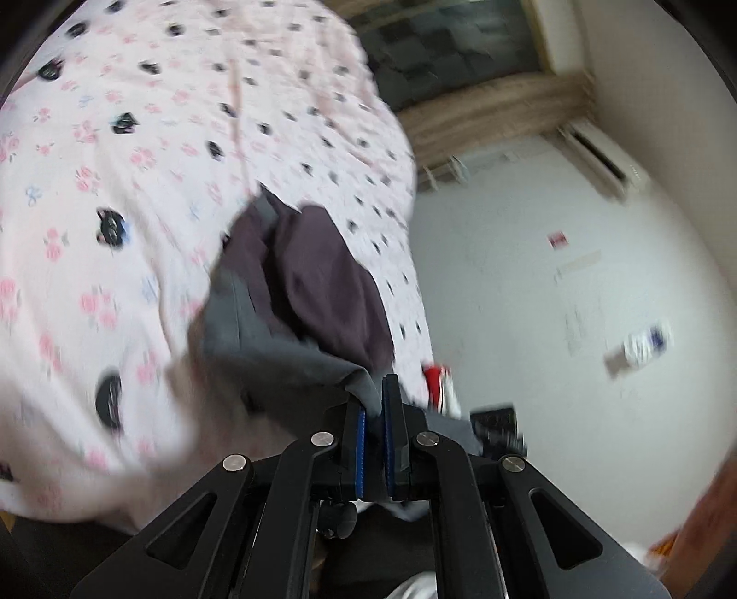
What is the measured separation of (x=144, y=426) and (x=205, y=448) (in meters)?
0.045

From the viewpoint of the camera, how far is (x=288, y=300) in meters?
0.233

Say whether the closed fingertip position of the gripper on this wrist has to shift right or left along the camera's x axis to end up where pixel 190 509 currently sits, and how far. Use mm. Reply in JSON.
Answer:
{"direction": "left", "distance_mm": 42}

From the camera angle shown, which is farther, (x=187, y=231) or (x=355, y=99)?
(x=355, y=99)

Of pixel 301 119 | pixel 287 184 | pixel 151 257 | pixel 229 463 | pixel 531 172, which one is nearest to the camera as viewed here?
pixel 229 463

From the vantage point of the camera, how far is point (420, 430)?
3.25 inches

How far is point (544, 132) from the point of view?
1.733m

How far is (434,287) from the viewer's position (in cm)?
182.1

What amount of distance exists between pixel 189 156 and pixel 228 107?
16.1 centimetres

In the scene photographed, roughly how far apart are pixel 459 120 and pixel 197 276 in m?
2.287

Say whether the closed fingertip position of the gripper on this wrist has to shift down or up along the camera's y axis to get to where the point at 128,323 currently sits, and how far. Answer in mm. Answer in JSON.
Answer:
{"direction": "up", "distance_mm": 28}

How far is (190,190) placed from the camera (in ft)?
0.658

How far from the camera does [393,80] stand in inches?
61.33

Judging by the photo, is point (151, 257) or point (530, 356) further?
point (530, 356)

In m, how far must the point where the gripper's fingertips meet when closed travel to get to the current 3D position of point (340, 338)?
0.125

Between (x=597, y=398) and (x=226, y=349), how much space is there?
5.444 feet

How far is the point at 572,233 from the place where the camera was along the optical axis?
1.483m

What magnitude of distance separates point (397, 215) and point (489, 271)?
970 millimetres

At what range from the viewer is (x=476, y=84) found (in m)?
1.556

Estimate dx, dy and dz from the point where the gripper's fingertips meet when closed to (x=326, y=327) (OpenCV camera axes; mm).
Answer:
(-37, -21, 117)

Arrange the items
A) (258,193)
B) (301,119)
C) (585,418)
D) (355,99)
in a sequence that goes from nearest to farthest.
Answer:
(258,193) < (301,119) < (355,99) < (585,418)

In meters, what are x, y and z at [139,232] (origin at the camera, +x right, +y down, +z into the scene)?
(-0.157, -0.055, 0.141)

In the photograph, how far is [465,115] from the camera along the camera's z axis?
1.708m

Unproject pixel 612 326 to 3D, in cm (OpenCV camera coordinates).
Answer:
(139.7, 8.4, 118.0)

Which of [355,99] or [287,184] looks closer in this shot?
[287,184]

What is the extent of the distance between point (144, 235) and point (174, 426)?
0.129 meters

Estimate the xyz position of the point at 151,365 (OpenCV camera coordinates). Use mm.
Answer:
(-131, 32, 131)
